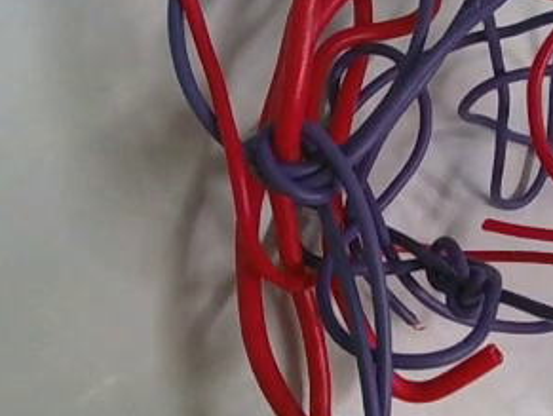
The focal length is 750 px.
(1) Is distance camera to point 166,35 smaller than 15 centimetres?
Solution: Yep
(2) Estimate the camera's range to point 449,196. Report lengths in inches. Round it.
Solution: Approximately 5 inches
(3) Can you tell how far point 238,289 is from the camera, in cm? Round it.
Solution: Approximately 10 centimetres
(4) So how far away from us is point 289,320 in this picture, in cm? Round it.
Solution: Approximately 11 centimetres
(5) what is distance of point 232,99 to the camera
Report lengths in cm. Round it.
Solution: Approximately 11 centimetres
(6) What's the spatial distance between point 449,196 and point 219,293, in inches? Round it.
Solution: Approximately 2 inches
